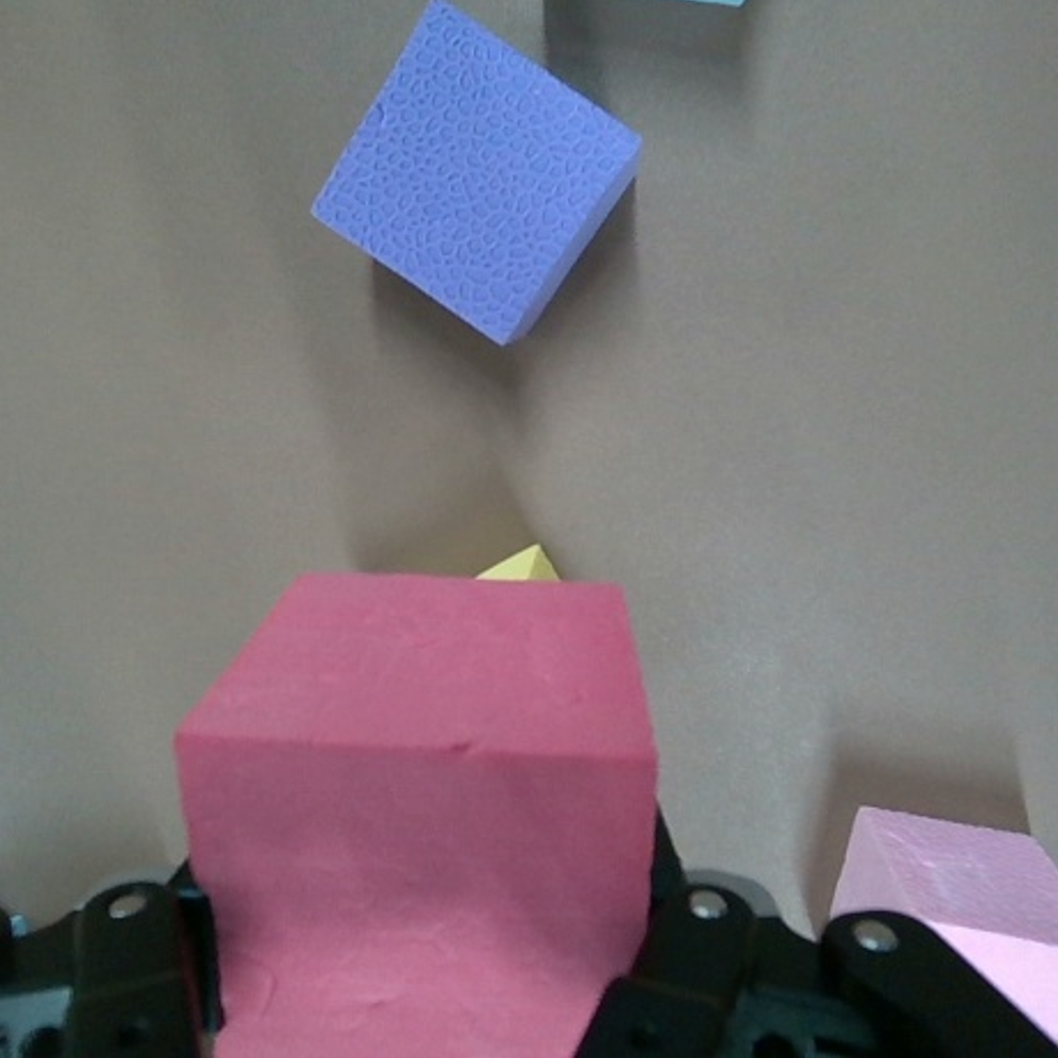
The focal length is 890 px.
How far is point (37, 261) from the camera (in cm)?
29.9
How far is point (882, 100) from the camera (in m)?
0.258
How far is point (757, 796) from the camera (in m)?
0.313
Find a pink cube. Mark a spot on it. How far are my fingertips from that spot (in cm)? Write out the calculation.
Where the fingertips would meet: at (448, 853), depth ≈ 16.4 cm
Pink cube: at (417, 764), depth ≈ 10.9 cm
Forward = object depth - fingertip depth = 10.9 - 16.4 = -5.5 cm
Right of the fingertips ≈ 0.0 cm
Down from the fingertips ≈ -3.2 cm
Total distance = √(forward² + right² + down²) = √((-5.5)² + 0.0² + (-3.2)²) = 6.4 cm
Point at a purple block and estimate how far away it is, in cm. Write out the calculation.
Pixel: (479, 173)
Edges: (403, 275), (545, 71)
Apparent size = √((545 - 403)² + (275 - 71)²) = 249 px
True size ≈ 5.9 cm
Depth = focal length · true size / apparent size = 890 · 5.9 / 249 = 21.1 cm
